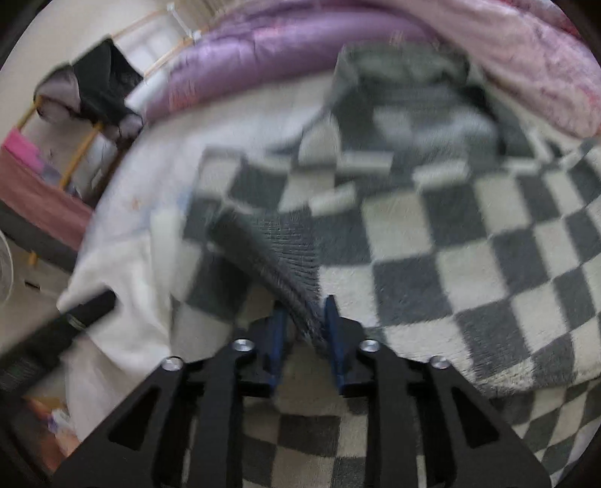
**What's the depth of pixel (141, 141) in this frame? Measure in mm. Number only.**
528

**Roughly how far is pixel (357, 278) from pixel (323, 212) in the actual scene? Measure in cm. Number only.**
6.3

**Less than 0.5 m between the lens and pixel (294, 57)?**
Yes

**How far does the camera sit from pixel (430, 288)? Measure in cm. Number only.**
14.2

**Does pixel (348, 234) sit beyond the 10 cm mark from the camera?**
Yes

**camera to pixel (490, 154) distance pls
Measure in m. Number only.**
0.154

